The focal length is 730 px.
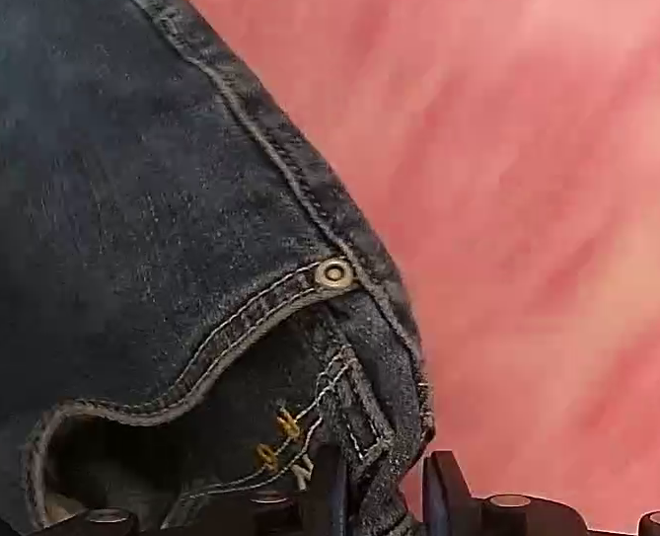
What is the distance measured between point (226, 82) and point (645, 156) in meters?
0.114

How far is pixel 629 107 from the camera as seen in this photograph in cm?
19.3

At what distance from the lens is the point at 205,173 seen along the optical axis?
0.561 feet

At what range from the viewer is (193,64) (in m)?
0.178

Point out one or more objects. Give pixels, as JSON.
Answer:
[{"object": "silver rivet", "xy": [331, 275]}]

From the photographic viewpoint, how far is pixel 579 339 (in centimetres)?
18.1

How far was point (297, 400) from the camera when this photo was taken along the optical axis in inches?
6.30

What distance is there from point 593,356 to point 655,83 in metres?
0.082

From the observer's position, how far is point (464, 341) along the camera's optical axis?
0.184 meters

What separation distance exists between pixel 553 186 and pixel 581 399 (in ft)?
0.187

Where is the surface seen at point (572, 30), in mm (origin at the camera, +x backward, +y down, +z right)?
(-201, -70, 71)

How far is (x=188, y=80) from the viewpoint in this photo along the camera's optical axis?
6.99 inches

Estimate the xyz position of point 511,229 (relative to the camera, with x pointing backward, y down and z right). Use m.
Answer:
(-0.189, -0.010, 0.047)

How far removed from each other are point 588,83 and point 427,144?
5.1 cm

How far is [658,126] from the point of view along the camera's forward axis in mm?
191
